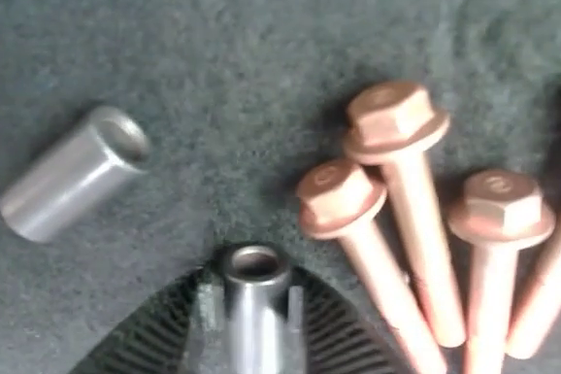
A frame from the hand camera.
If a box is put right beside the copper bolts at (397, 120) on its right-hand side in the picture, is it horizontally closer to the loose sleeve at (73, 174) than the copper bolts at (397, 120) is? -> no
If you listed the objects in the order a Hebrew reader scans a line, which comes last, the loose sleeve at (73, 174) or the copper bolts at (397, 120)? -> the loose sleeve
